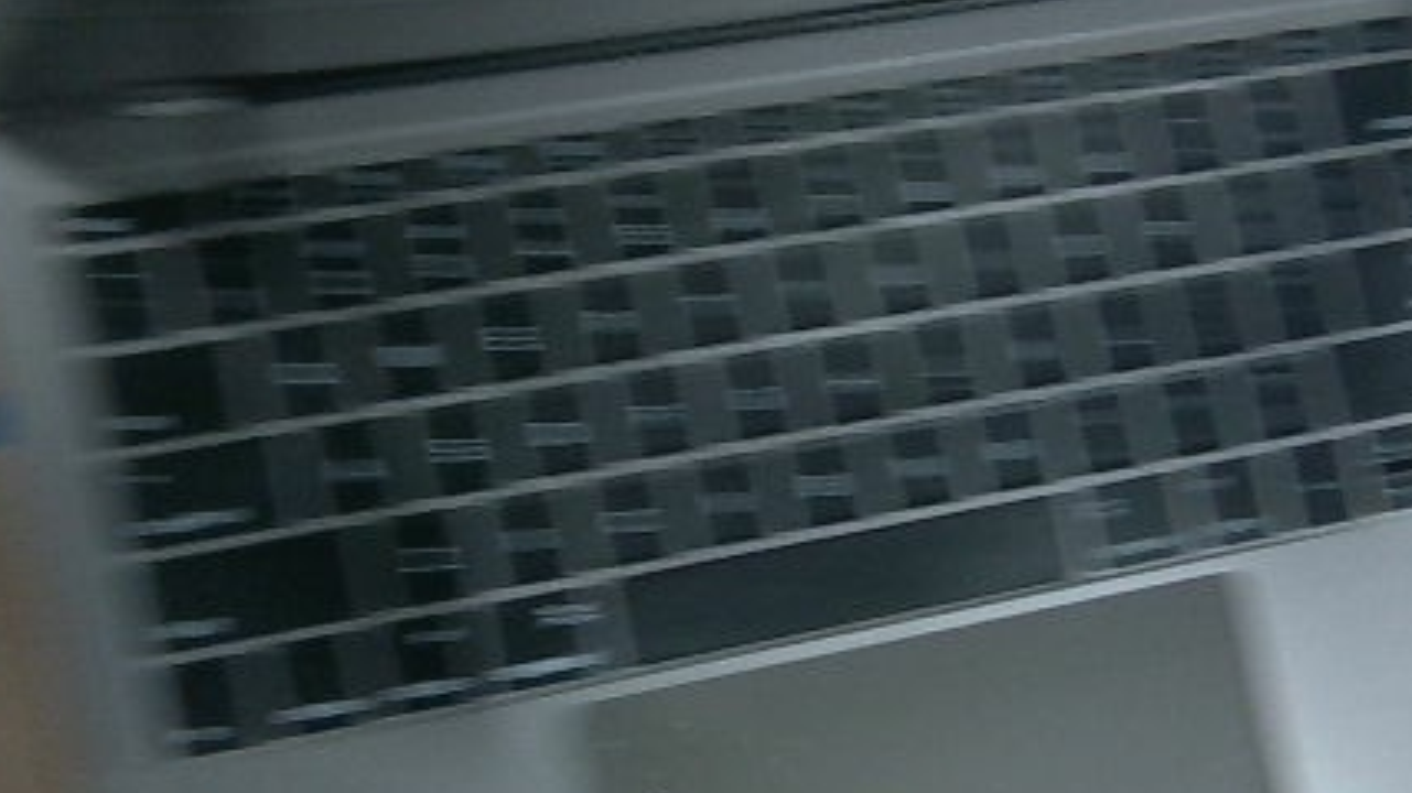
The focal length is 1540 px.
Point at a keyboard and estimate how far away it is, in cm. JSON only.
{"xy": [471, 424], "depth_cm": 29.4}
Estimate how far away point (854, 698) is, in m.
0.300
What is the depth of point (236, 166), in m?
0.293
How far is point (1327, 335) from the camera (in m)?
0.321
